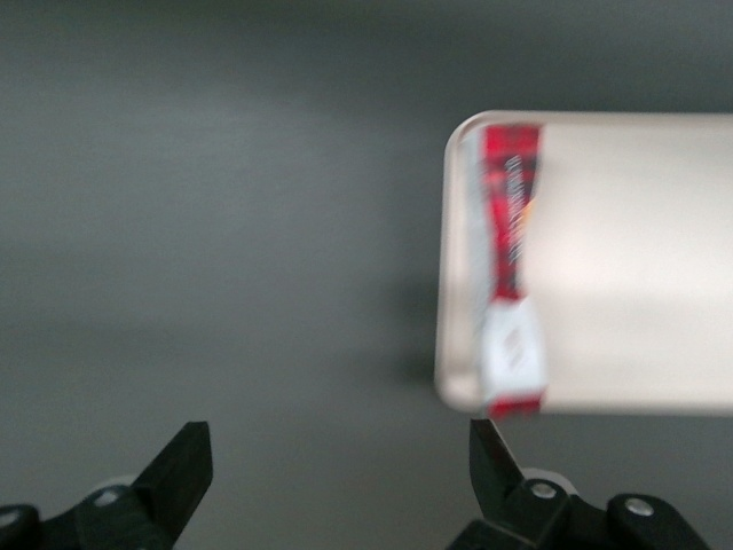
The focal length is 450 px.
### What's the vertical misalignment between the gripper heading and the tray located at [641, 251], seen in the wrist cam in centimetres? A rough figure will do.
4 cm up

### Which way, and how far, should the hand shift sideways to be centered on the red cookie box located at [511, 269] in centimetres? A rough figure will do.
12 cm to the right

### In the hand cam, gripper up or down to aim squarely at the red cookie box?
up

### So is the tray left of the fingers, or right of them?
right

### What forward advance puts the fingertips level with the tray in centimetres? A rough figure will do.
22 cm

